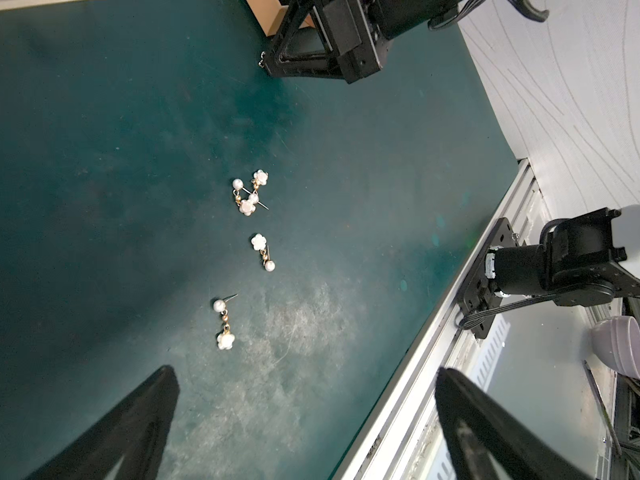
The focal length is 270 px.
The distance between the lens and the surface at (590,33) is 429 mm.
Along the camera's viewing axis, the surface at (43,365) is 134 mm out.
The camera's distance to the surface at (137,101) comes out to 173 mm.
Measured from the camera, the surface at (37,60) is 146 mm away.
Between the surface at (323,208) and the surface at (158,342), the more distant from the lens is the surface at (323,208).
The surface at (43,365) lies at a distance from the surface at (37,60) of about 160 mm.
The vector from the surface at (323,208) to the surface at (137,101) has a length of 159 mm.
